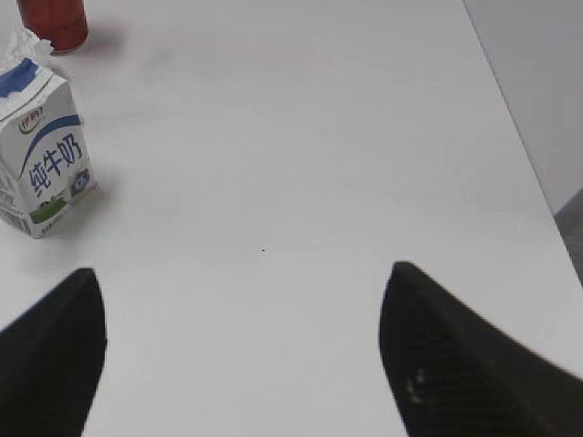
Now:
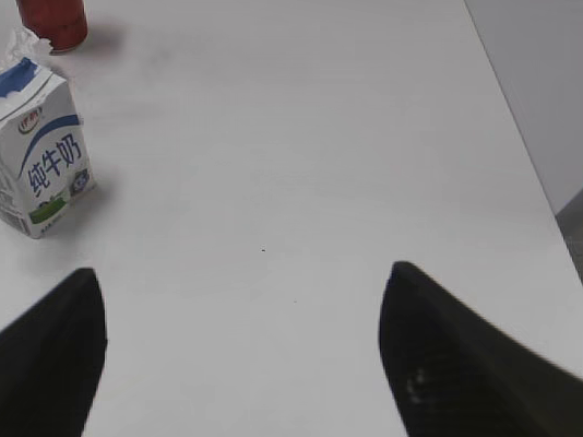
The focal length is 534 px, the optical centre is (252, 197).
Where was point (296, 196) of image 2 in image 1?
[296, 196]
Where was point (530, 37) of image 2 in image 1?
[529, 38]
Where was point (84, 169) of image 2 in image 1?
[85, 169]
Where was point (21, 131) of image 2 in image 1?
[22, 131]
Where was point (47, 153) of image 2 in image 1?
[48, 153]
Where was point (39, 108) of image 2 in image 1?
[40, 108]
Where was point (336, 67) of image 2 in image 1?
[336, 67]
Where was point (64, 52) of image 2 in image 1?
[65, 53]
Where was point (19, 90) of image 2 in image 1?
[20, 90]
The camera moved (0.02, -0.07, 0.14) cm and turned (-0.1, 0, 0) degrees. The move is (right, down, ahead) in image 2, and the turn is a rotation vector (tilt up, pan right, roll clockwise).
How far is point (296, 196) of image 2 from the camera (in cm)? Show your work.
In image 1: (296, 196)
Lens distortion: small
Corrected for the turn = (296, 196) rotated by (0.1, 0, 0) degrees = (296, 195)
Shift in y = 195 - 196 = -1 px, too small to triangulate
Depth ≈ 43.8 cm
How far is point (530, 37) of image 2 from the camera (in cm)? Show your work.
In image 1: (529, 38)
Lens distortion: small
Corrected for the turn = (529, 38) rotated by (0.1, 0, 0) degrees = (529, 37)
Shift in x = 529 - 530 = -1 px, too small to triangulate
Depth ≈ 49.6 cm
